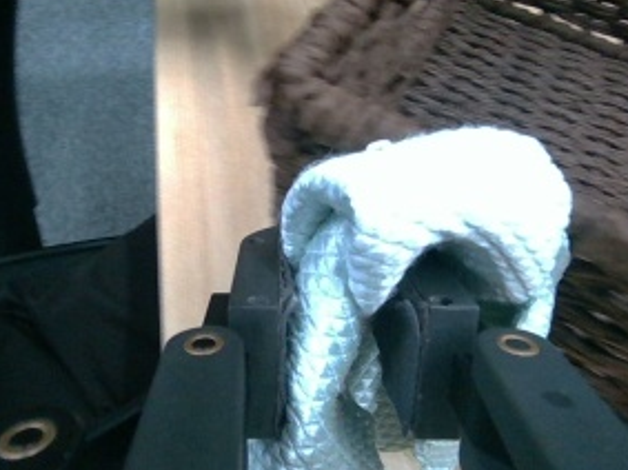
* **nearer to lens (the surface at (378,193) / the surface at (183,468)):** The surface at (183,468).
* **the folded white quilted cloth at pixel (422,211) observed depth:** 71 mm.
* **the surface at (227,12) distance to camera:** 305 mm.
